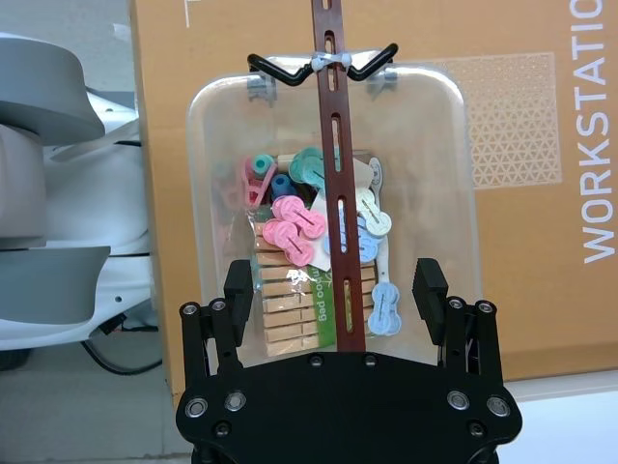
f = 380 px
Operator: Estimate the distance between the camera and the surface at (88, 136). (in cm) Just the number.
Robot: 42.3
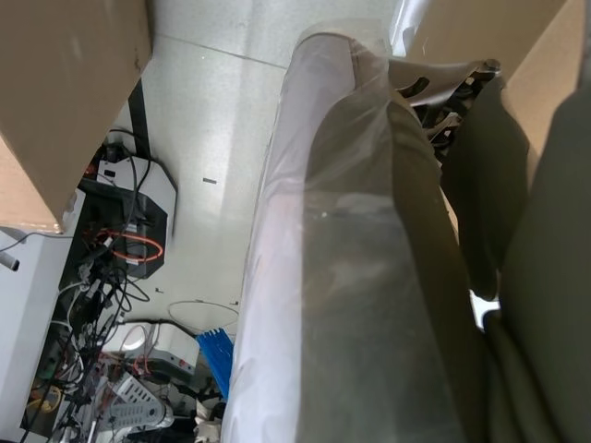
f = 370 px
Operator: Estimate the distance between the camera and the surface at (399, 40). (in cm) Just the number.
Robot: 63.8
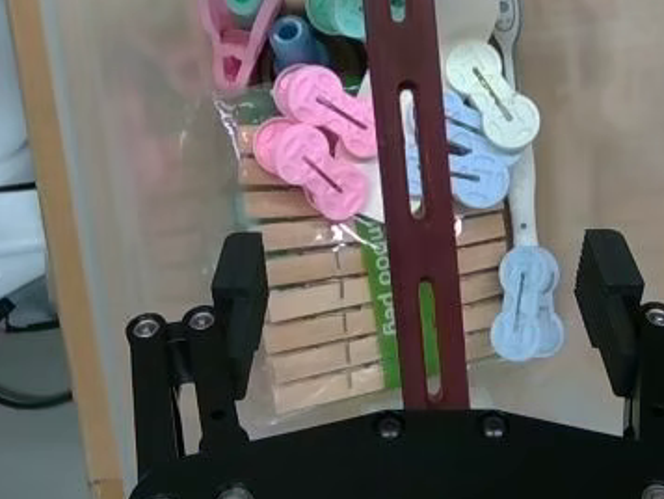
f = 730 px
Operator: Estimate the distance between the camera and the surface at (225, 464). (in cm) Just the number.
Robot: 12.1
